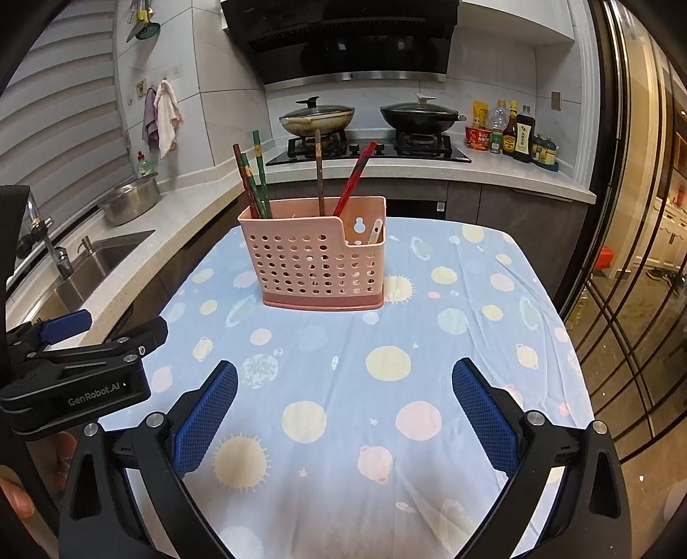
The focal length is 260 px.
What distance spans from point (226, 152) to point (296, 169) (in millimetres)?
343

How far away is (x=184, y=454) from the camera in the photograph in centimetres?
5.7

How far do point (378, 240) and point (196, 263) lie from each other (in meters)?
0.508

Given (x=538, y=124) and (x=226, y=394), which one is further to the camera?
(x=538, y=124)

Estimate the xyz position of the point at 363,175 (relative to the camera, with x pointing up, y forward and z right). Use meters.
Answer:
(0.357, 0.784, 0.057)

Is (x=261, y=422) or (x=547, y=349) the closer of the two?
(x=261, y=422)

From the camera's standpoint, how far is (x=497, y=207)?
782 mm

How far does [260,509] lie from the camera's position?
0.591ft

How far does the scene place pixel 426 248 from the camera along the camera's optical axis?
488mm

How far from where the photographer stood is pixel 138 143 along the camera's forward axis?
0.726m

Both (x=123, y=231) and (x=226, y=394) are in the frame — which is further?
(x=123, y=231)

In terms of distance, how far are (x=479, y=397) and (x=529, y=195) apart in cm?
94.4

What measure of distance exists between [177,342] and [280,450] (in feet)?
0.779

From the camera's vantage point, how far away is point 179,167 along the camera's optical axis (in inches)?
32.35

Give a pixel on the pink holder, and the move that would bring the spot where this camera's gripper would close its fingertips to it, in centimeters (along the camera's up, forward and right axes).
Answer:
(318, 254), offset (7.9, 19.6, -3.4)

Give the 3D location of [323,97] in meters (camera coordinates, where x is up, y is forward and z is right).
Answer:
(0.962, 1.085, -0.110)

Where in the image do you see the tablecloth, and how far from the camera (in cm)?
[387, 387], 28.3 cm

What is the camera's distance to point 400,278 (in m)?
0.426

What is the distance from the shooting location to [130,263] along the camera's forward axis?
439 millimetres
